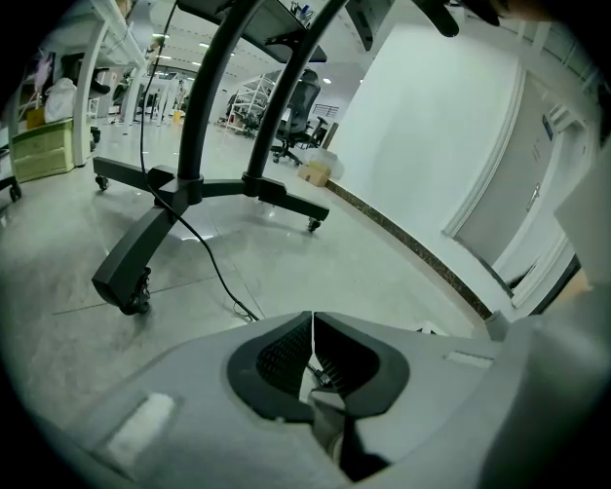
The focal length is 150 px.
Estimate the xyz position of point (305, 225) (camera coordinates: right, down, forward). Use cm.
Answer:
(0.0, -7.9, 60.2)

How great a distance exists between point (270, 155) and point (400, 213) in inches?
69.53

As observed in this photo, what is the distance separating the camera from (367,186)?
1.26 meters

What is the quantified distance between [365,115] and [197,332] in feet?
6.01

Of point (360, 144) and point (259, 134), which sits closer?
point (259, 134)

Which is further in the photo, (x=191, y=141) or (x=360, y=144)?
(x=360, y=144)

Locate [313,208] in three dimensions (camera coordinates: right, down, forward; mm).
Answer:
(26, -121, 491)

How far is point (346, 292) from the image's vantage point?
14.96 inches

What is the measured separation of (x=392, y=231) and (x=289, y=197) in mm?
1089

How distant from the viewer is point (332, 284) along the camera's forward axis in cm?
38.5

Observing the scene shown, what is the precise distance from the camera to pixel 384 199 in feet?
3.87

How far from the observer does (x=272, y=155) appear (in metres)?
1.84

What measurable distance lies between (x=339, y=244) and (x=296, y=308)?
0.38 meters

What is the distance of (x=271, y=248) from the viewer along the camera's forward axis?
0.40m

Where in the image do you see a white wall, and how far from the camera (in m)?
[435, 142], 0.779 m

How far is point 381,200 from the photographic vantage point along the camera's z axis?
1.20 metres

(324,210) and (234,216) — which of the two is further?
(324,210)

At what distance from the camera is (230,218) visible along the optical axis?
0.42 m
